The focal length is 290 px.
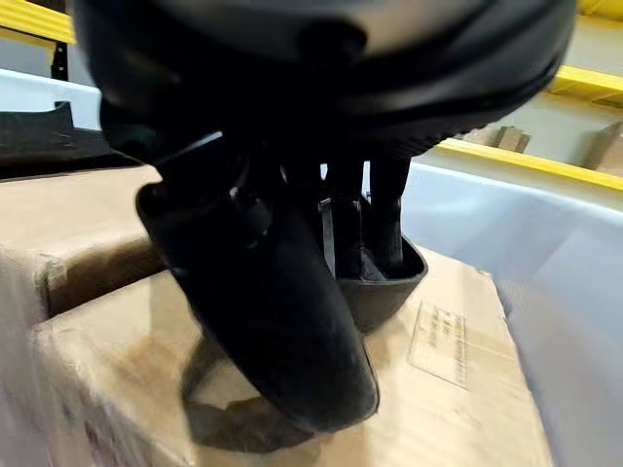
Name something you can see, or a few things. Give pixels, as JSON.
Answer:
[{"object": "cardboard box", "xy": [282, 454]}, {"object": "pale printed label", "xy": [437, 342]}]

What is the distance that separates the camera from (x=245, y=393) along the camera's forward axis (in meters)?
0.10

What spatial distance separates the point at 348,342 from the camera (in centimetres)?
7.2

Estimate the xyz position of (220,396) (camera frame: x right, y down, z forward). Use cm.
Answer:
(-3.0, 5.1, 9.7)

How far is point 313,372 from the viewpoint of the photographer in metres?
0.07

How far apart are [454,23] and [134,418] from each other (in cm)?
11.8

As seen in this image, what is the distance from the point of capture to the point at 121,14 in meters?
0.04

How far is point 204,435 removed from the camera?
0.285 ft

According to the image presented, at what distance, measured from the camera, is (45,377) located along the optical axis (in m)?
0.10

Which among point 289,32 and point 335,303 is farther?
point 335,303

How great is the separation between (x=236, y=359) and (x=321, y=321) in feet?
0.07

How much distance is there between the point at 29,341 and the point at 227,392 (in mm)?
82

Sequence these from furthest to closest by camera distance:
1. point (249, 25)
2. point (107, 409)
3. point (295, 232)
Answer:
point (107, 409) > point (295, 232) > point (249, 25)

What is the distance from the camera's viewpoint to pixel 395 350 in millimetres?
143

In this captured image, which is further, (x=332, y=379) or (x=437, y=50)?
(x=332, y=379)

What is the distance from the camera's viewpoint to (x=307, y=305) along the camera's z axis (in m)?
0.06

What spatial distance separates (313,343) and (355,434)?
5.5cm

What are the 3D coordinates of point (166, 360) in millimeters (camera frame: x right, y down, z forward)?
(-52, 42, 104)
